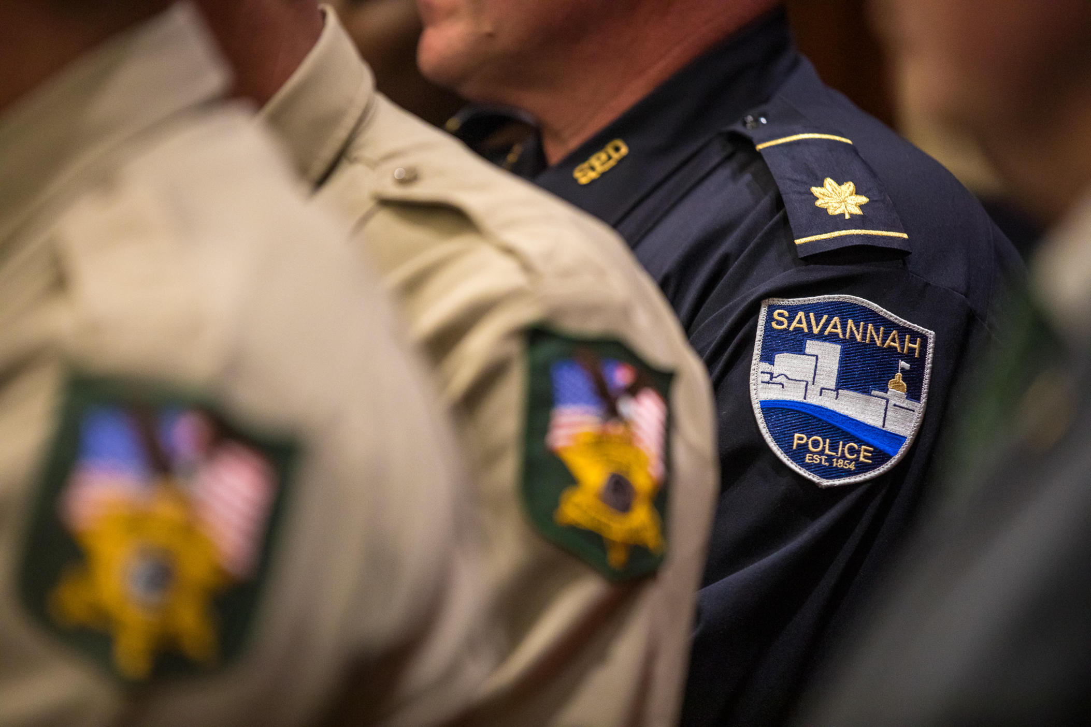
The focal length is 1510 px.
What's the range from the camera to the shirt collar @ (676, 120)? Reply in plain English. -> The distance from the camera to the shirt collar @ (676, 120) is 731 mm.
